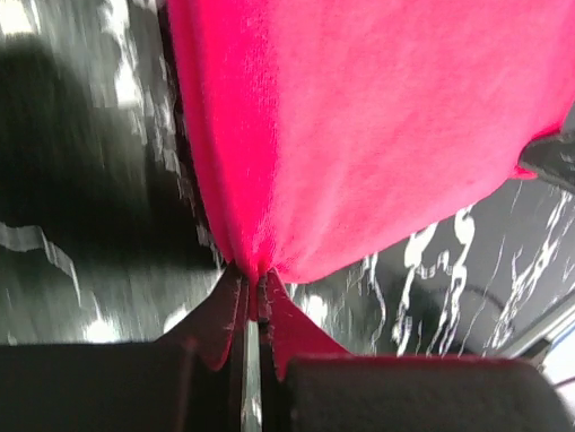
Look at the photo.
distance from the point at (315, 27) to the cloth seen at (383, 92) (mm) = 37
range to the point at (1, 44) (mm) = 84
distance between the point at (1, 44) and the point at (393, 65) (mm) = 112
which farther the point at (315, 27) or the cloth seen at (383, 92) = cloth seen at (383, 92)
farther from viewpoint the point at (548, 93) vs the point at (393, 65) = point at (548, 93)
